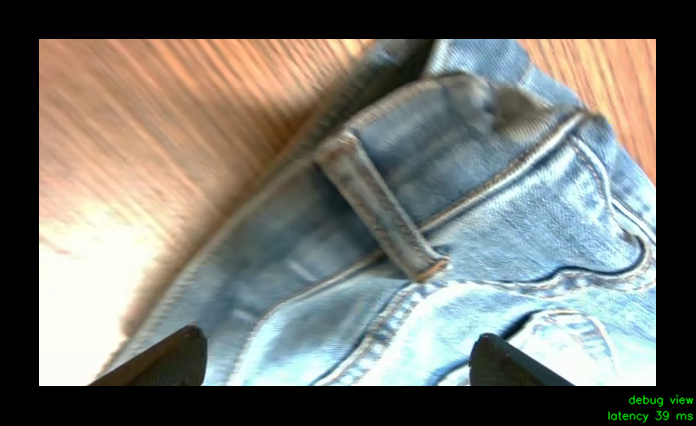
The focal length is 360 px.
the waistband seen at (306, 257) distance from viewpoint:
14.3 cm
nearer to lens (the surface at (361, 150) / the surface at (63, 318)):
The surface at (361, 150)
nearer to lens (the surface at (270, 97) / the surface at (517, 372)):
The surface at (517, 372)
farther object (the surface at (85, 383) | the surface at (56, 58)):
The surface at (85, 383)
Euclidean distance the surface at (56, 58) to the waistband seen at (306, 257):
10.5 cm
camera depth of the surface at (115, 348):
14.7 cm
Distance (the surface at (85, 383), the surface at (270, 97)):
14.3 cm
